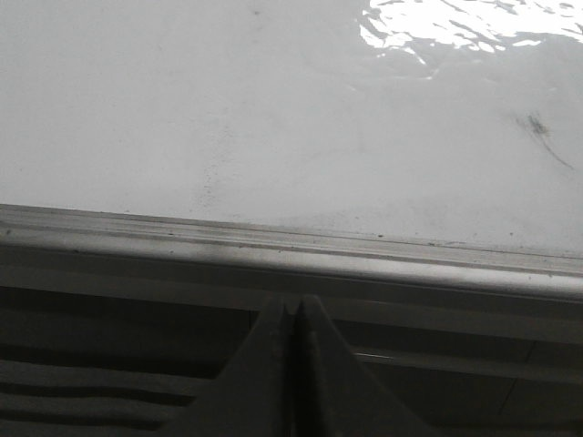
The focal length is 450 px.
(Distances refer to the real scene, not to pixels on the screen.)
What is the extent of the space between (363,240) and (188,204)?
0.276 feet

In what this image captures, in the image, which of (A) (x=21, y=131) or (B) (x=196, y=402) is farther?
(A) (x=21, y=131)

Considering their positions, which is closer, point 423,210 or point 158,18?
point 423,210

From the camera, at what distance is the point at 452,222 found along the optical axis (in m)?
0.20

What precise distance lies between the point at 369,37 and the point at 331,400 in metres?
0.18

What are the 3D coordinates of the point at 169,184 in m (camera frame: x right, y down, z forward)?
(-0.058, -0.007, 0.214)

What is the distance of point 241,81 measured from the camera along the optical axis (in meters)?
0.22

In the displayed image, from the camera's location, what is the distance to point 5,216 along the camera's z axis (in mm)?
214

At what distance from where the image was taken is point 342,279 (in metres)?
0.20

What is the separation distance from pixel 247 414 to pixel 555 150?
19.2cm

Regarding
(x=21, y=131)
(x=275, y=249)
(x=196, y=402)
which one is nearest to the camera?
(x=196, y=402)

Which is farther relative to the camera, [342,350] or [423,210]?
[423,210]

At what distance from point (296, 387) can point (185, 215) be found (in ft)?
0.42

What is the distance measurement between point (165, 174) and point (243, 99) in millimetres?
52

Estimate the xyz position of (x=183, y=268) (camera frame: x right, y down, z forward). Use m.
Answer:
(-0.049, 0.031, 0.200)

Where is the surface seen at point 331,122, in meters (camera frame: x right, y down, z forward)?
(0.018, -0.036, 0.211)

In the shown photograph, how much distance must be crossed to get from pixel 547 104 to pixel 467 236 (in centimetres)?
7.1

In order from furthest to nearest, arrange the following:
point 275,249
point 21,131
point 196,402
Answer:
point 21,131 > point 275,249 > point 196,402

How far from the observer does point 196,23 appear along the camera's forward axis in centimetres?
22.2

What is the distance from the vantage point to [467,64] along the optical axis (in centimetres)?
21.0

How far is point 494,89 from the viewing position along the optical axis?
0.681 ft

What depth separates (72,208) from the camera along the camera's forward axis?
0.21m

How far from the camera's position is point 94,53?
224 millimetres
